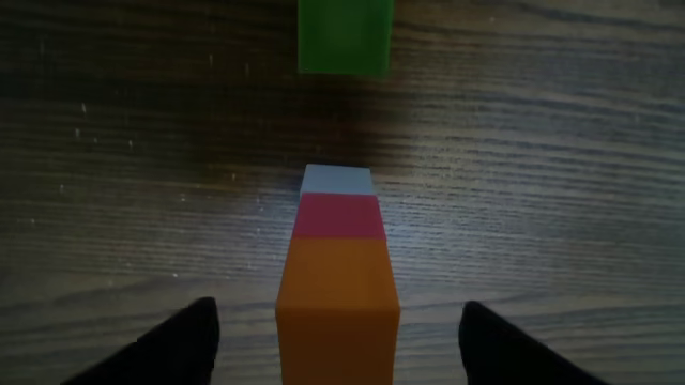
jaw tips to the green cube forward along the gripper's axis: 0.03 metres
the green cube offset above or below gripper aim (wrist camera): Up 0.07 metres
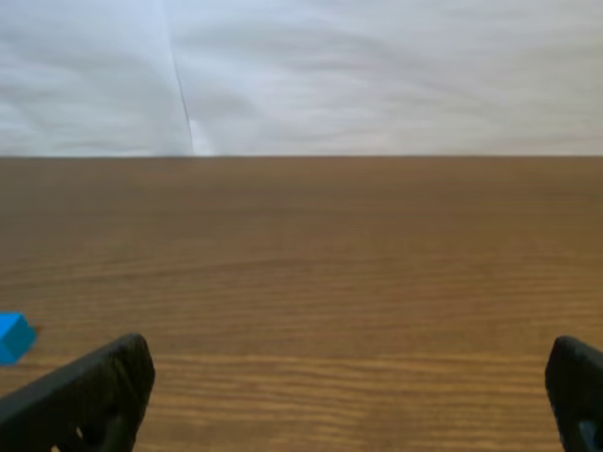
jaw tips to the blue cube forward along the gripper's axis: 0.15 metres
